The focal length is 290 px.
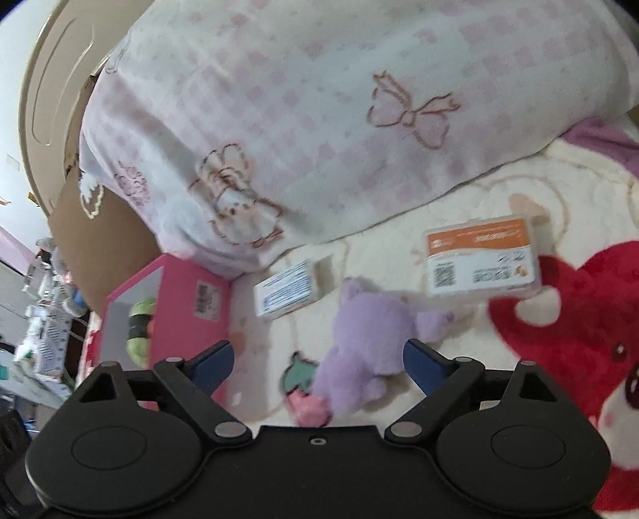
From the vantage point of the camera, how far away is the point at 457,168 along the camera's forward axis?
213 millimetres

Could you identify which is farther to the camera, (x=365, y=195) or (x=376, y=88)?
(x=365, y=195)

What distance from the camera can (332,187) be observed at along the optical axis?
0.840 ft

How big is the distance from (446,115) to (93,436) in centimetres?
24.9

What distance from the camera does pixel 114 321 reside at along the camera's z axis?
17.75 inches

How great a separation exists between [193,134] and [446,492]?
1.092 ft

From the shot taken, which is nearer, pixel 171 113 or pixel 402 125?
pixel 402 125

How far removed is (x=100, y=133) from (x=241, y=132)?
220mm

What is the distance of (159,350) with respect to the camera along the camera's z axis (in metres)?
0.276

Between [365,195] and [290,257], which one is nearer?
[365,195]

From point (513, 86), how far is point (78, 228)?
0.785 meters

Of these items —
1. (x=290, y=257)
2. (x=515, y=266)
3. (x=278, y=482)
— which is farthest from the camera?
(x=290, y=257)

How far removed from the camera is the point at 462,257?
0.615 ft

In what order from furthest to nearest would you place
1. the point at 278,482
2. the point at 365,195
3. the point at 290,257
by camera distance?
the point at 290,257 > the point at 365,195 > the point at 278,482

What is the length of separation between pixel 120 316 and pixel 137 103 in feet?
1.232

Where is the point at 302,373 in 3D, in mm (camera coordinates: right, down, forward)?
(-15, 89, 268)

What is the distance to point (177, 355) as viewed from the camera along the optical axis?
0.960 ft

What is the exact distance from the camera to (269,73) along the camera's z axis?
20.6 centimetres

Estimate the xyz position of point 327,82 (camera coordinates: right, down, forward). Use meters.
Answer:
(0.007, -0.152, 0.198)

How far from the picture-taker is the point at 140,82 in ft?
0.777

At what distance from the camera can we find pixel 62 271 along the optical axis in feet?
3.162

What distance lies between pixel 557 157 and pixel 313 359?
28.5 cm

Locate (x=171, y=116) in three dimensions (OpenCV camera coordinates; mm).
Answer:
(-159, -174, 260)
